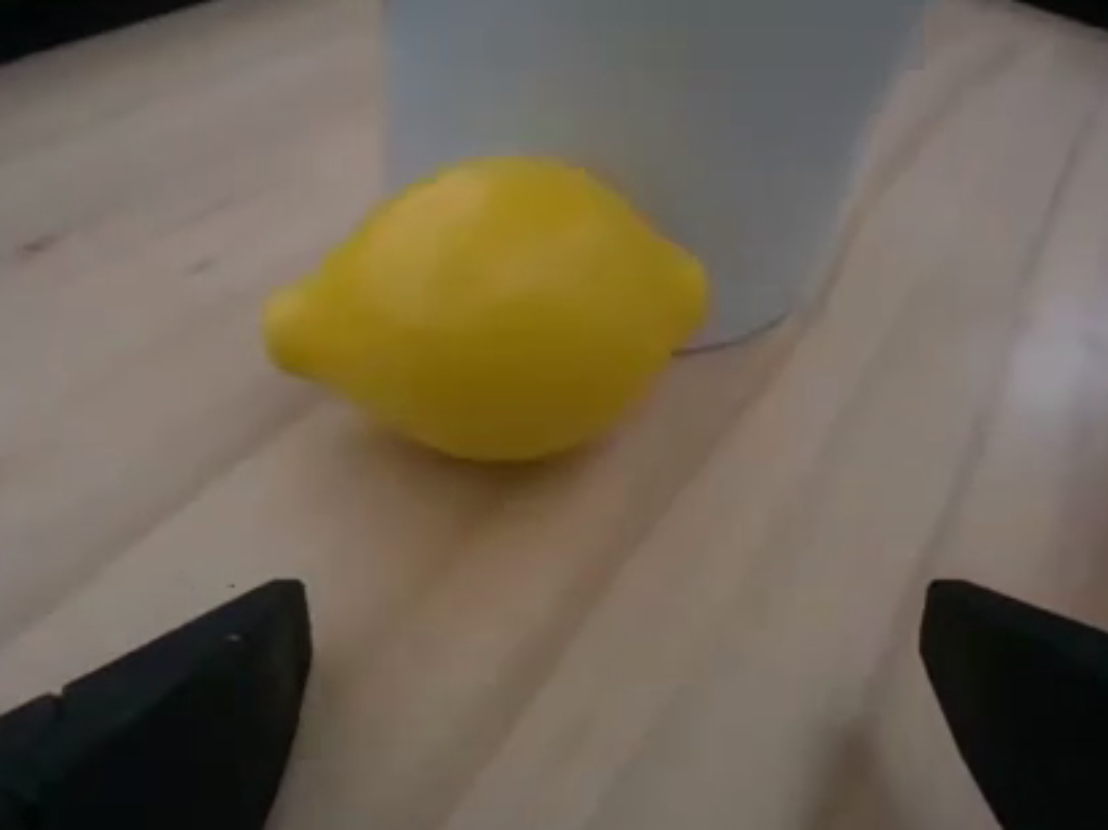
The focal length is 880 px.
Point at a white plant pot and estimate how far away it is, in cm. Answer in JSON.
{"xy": [659, 95], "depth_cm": 12.6}
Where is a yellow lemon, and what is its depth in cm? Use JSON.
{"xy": [489, 305], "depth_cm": 11.2}
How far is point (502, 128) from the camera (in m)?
0.139
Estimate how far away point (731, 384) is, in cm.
16.0
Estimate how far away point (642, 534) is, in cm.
13.3
